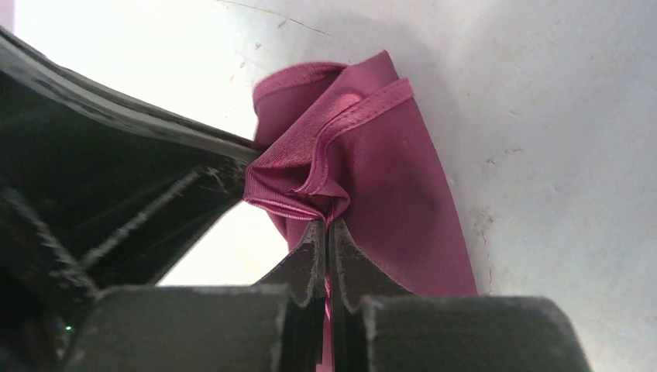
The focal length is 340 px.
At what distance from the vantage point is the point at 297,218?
0.13 m

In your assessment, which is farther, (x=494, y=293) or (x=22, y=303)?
(x=494, y=293)

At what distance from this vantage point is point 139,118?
9.4 cm

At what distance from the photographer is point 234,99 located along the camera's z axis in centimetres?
20.0

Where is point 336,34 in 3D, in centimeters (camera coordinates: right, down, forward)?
(0.2, -7.2, 15.8)

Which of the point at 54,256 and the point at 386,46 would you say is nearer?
the point at 54,256

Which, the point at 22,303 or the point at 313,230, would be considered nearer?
the point at 22,303

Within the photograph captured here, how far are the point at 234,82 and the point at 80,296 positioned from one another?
0.14 metres

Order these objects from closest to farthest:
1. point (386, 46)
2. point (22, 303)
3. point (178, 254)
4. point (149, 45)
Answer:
point (22, 303) < point (178, 254) < point (386, 46) < point (149, 45)

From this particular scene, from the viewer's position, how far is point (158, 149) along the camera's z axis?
10.3 cm

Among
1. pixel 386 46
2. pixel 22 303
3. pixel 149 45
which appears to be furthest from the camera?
pixel 149 45

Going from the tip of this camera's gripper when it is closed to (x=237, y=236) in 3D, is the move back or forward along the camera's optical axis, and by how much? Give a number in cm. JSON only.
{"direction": "forward", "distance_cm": 6.4}

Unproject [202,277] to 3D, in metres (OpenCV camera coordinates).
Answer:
(-0.093, 0.065, 0.240)

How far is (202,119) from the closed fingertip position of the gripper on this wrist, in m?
0.12

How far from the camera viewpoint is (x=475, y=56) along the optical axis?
0.420 feet

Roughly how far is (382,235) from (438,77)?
0.07 meters

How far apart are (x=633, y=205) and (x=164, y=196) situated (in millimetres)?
154

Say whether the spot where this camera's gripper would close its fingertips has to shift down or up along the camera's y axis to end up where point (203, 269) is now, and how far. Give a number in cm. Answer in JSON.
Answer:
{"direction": "down", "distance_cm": 4.3}

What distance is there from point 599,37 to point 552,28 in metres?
0.01

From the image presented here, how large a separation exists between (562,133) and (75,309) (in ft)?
0.53

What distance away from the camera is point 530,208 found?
0.12 metres

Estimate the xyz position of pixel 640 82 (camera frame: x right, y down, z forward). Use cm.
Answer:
(9.7, -3.3, 10.4)

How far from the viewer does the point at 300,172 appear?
13.0cm

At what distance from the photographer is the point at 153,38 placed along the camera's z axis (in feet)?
0.77

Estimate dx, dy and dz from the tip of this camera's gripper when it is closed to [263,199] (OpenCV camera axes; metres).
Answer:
(-0.024, -0.012, -0.024)

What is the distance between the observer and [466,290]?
0.437 ft

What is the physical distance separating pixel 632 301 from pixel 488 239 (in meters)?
0.05
